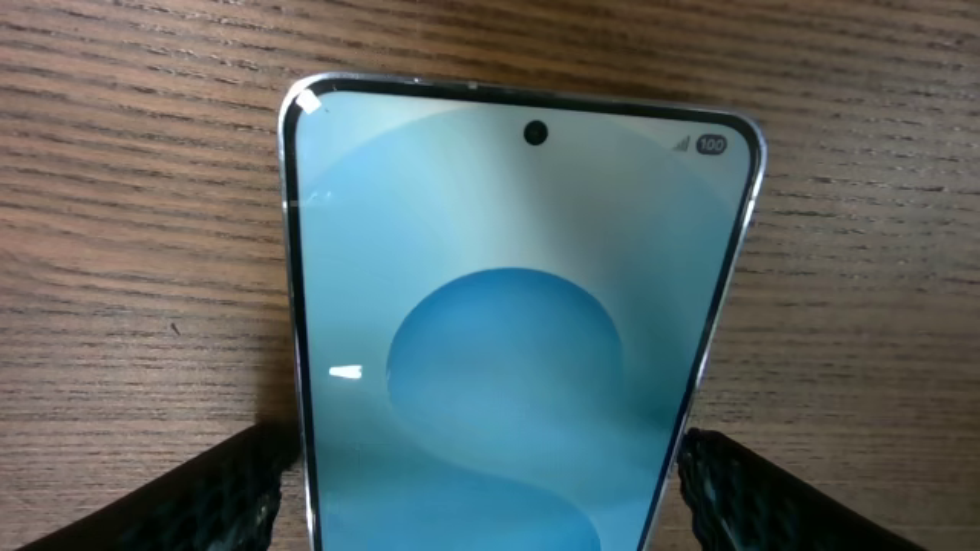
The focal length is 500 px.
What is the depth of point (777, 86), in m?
0.080
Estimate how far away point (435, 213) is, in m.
0.074
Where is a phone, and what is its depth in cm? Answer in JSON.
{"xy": [518, 219], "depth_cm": 7.5}
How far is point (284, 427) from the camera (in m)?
0.096
